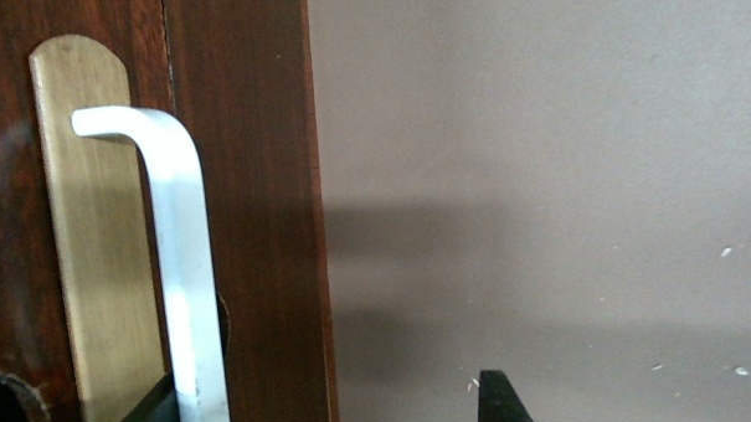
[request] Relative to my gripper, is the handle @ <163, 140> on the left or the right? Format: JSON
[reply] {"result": "left"}
